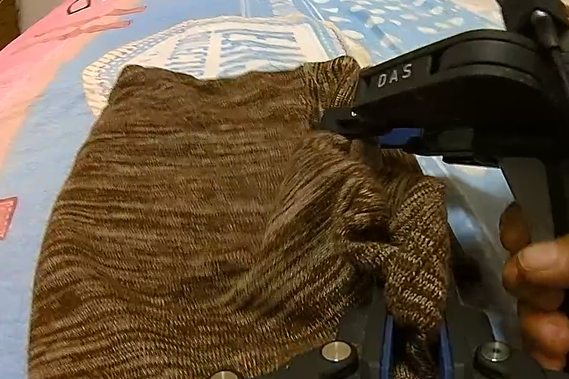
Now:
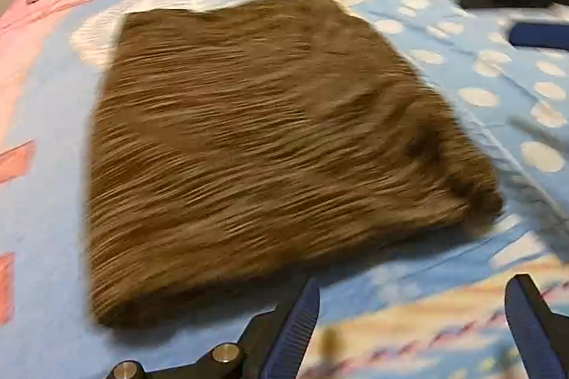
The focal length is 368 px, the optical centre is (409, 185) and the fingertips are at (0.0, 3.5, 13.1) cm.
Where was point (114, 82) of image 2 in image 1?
[82, 165]
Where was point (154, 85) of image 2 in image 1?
[120, 183]
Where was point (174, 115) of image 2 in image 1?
[128, 237]
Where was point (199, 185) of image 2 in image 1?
[128, 341]
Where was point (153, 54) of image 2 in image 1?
[133, 134]
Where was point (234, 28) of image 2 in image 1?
[229, 110]
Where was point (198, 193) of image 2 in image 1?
[127, 350]
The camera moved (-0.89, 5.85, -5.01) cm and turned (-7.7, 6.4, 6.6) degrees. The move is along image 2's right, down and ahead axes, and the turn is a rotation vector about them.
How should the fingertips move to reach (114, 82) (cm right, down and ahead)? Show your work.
Same point in image 1: (82, 165)
Lens distortion: too large to triangulate
Estimated depth: about 16.9 cm
Right of the camera: about -18.6 cm
Down from the camera: about -6.5 cm
From the fingertips = (right, down, depth) - fingertips = (-18.6, -6.5, 16.9) - (0.0, 3.5, 13.1) = (-18.6, -10.0, 3.8) cm
Would the fingertips close on that exact spot? no
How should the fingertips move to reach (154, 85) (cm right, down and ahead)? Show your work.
Same point in image 1: (120, 183)
Lens distortion: too large to triangulate
Estimated depth: about 17.6 cm
Right of the camera: about -15.3 cm
Down from the camera: about -6.0 cm
From the fingertips = (right, down, depth) - fingertips = (-15.3, -6.0, 17.6) - (0.0, 3.5, 13.1) = (-15.3, -9.5, 4.5) cm
Would the fingertips close on that exact spot? no
